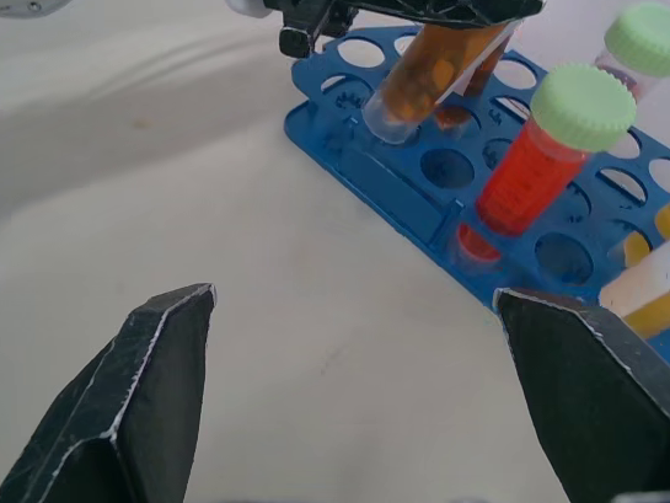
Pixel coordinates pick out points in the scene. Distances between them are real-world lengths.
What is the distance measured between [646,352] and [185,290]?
75 millimetres

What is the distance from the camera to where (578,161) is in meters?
0.19

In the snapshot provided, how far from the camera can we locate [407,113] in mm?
238

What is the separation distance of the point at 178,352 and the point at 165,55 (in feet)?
0.94

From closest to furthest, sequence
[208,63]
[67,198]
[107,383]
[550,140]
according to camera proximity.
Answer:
[107,383]
[550,140]
[67,198]
[208,63]

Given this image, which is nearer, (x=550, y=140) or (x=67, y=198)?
(x=550, y=140)

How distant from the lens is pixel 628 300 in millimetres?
208

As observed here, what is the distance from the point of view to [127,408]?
60 millimetres

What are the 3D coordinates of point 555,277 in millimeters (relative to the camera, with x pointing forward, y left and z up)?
(232, -104, -12)

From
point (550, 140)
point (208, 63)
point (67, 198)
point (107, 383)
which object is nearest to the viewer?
point (107, 383)

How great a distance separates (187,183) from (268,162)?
0.05 metres

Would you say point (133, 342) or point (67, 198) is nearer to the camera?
point (133, 342)

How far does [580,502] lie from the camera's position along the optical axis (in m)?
0.08

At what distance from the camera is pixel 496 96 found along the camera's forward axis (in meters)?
0.28

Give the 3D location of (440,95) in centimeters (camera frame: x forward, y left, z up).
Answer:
(23.0, -5.0, 7.4)

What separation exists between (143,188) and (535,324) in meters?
0.22

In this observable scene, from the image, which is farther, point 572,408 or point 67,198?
point 67,198

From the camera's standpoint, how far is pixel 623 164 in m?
0.27

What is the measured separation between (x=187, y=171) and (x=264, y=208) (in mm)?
49

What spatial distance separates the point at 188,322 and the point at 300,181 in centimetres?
20.6

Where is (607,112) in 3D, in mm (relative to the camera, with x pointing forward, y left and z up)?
(172, -96, 49)

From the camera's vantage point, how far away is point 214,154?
278 millimetres

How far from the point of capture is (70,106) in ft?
0.90
